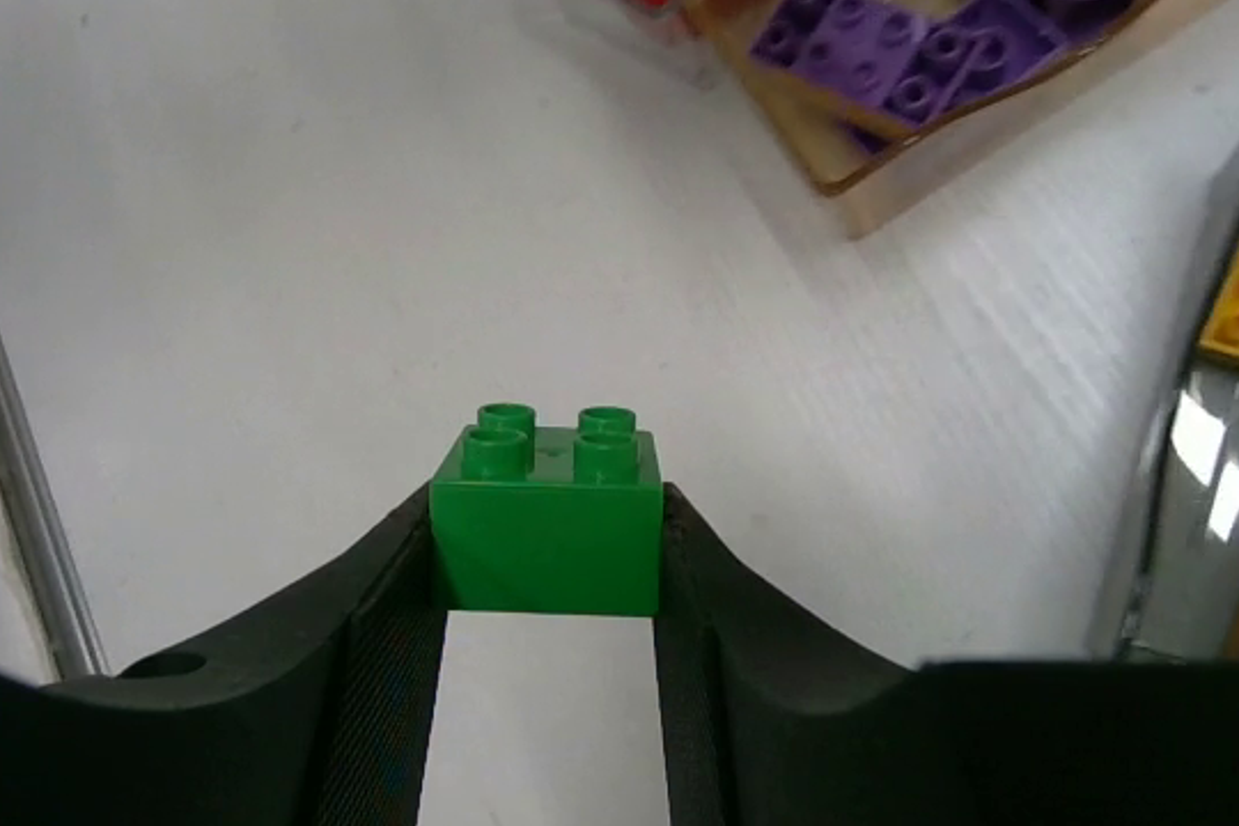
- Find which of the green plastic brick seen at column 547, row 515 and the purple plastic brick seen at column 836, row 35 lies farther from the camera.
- the purple plastic brick
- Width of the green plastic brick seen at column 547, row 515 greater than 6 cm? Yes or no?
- no
